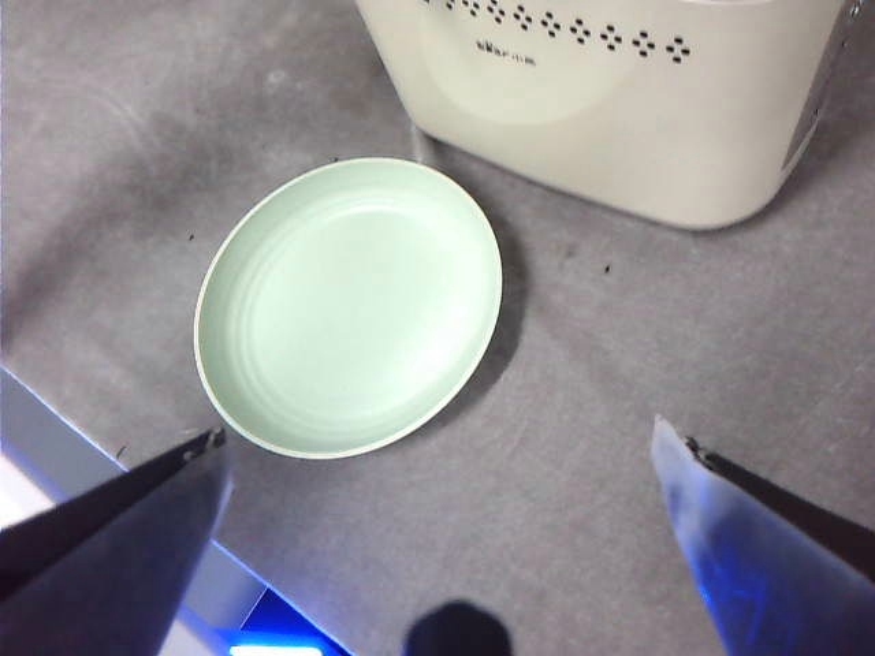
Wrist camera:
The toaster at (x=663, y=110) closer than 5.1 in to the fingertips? Nope
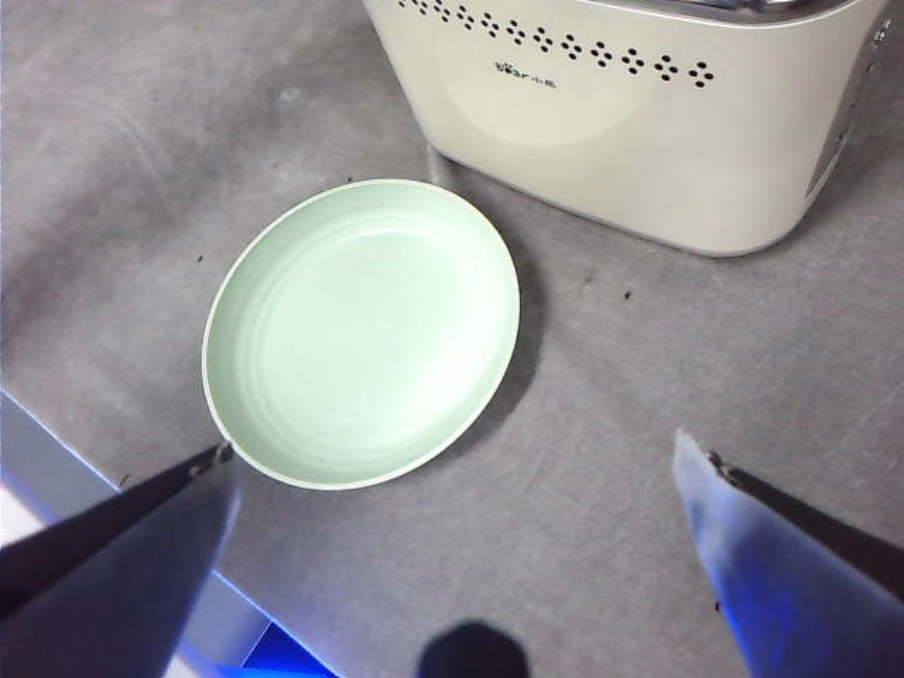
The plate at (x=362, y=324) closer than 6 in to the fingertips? Nope
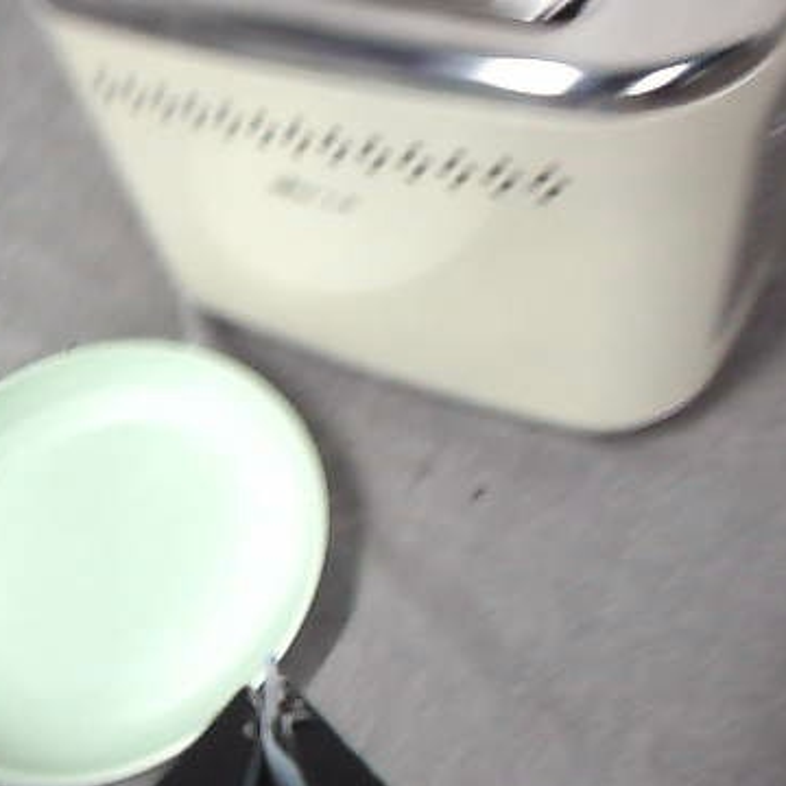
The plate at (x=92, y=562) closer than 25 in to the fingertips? Yep
